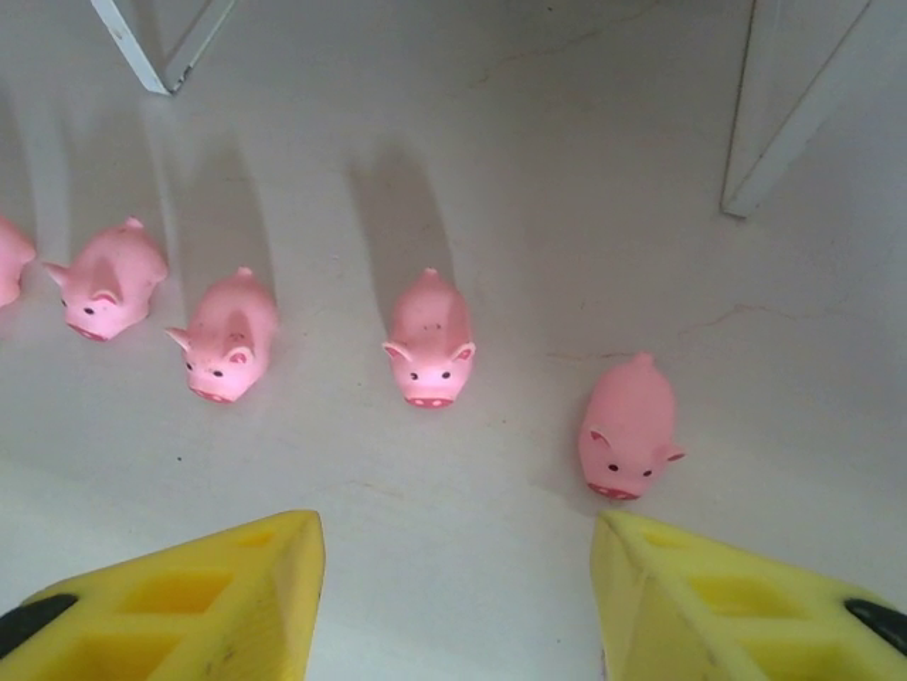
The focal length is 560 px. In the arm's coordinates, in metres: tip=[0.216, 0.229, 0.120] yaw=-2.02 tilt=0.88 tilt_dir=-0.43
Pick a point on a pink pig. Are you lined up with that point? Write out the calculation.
Pink pig: pixel (430, 346)
Spot straight below the gripper: (461, 562)
Gap right in the image: about -0.010 m
Gap up in the image: about 0.069 m
Image right, in the arm's axes = (cos(yaw), sin(yaw)) = (cos(-2.02), sin(-2.02)) = (-0.434, -0.901)
Image up, in the arm's axes = (-sin(yaw), cos(yaw)) = (0.901, -0.434)
Move = gap right * image right + gap up * image up = -0.010 * (-0.434, -0.901) + 0.069 * (0.901, -0.434) = (0.067, -0.021) m
Target = tip + move = (0.216, 0.229) + (0.067, -0.021) = (0.283, 0.208) m
Length of the move = sqrt(0.067^2 + (-0.021)^2) = 0.070 m
Lined up (within 0.02 m)? 0.070 >= 0.02, so no
